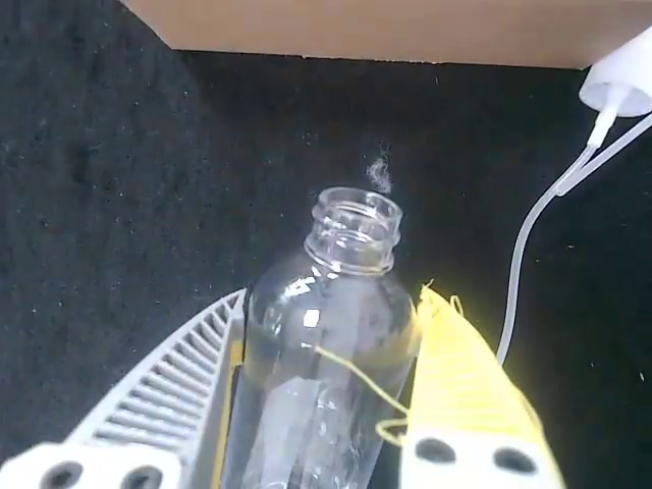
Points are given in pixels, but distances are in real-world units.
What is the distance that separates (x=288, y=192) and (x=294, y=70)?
2.02 inches

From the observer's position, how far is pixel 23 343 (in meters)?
0.197

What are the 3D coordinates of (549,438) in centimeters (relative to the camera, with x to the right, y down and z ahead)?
(8.6, 7.4, 17.8)

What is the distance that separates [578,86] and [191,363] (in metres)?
0.178

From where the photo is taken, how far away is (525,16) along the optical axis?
0.141 m

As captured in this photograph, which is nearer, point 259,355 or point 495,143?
point 259,355

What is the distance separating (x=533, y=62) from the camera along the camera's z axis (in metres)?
0.178

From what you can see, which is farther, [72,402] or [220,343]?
[72,402]

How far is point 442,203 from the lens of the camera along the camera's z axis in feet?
0.610

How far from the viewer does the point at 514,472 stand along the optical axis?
7.4 centimetres

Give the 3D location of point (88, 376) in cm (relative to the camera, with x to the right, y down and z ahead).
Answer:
(-10.0, 5.4, 19.4)

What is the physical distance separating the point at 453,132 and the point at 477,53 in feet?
0.099

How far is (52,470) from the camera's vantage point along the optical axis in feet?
0.229

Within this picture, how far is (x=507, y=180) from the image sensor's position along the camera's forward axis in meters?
0.184

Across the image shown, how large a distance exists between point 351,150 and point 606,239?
0.106 m

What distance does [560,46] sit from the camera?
0.161 metres

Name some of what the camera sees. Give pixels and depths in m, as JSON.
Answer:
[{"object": "cardboard box", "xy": [387, 24], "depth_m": 0.156}]
